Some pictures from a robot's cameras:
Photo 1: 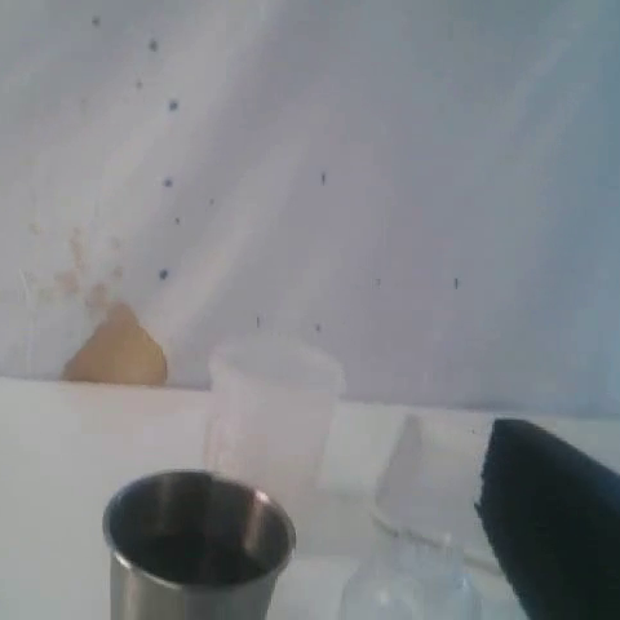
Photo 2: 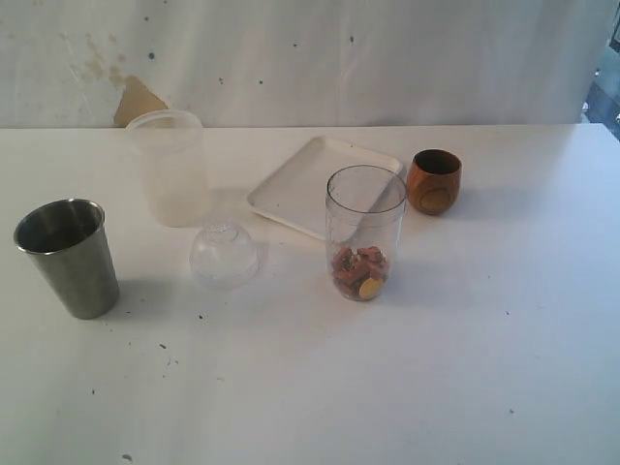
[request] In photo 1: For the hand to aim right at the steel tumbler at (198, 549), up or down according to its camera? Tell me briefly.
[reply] Down, in its own frame.
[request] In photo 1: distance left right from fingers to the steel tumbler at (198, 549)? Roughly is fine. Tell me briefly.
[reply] For the steel tumbler at (198, 549): 15 mm to the left.
